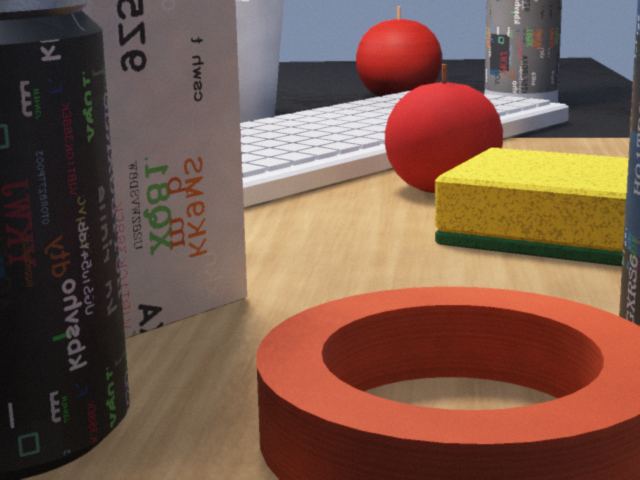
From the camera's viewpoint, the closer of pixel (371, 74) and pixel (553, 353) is pixel (553, 353).
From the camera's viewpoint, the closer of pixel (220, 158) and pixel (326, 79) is pixel (220, 158).
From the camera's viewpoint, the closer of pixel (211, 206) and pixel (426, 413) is pixel (426, 413).
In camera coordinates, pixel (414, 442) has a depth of 24.4 centimetres.
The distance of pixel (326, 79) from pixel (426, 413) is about 80.4 centimetres.
